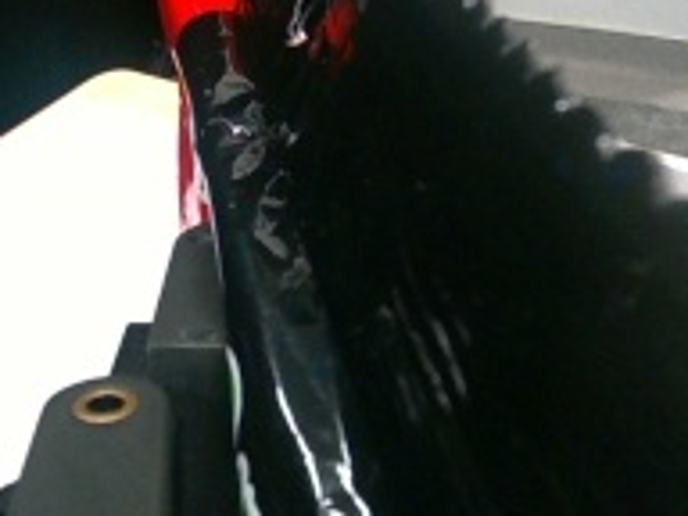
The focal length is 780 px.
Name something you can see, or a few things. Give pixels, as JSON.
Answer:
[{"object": "crinkled packet", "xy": [442, 256]}]

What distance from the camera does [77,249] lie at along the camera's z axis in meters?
0.40

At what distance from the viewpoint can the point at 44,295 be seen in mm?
370

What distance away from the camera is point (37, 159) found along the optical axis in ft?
1.52

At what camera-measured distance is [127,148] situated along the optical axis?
462 millimetres

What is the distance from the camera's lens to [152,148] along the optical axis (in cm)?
45.8

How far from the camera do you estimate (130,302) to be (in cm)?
36.2
